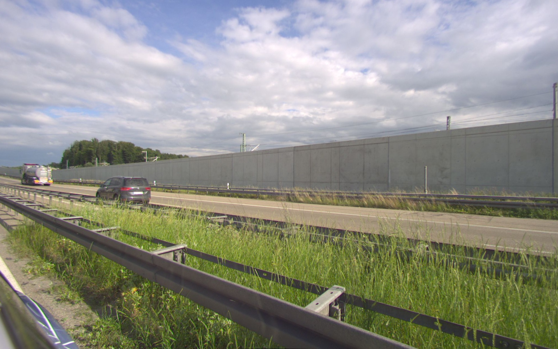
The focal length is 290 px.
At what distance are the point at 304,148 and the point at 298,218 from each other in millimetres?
18511

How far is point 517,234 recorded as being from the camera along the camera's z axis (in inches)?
334

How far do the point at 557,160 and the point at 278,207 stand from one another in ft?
55.7

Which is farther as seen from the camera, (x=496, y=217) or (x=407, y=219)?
(x=496, y=217)

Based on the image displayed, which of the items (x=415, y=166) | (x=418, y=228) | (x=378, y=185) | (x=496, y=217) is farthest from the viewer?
(x=378, y=185)

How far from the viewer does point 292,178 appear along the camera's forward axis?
3071 centimetres

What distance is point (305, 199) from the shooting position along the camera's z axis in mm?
22203

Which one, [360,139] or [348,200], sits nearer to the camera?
[348,200]

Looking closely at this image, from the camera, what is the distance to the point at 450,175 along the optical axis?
21136mm

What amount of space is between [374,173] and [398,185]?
89.6 inches

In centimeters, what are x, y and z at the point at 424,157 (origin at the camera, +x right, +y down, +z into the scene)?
(1152, -119, 2227)

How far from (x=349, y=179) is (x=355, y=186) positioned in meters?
0.85

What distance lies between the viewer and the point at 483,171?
1982 cm

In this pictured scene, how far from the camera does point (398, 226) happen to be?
9.93m

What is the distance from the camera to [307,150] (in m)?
29.6

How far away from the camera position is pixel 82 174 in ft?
228

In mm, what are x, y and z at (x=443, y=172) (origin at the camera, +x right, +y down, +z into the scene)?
(12435, -53, 21421)

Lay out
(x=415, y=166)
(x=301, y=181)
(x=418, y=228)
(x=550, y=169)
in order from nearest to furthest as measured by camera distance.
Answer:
(x=418, y=228)
(x=550, y=169)
(x=415, y=166)
(x=301, y=181)

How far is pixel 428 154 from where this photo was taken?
72.4 ft

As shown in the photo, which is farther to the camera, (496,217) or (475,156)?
(475,156)

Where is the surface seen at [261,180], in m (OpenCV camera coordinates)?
(-1.54, 0.79, 33.81)

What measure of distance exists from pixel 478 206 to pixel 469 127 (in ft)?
25.7

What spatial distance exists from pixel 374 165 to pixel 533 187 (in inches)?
406
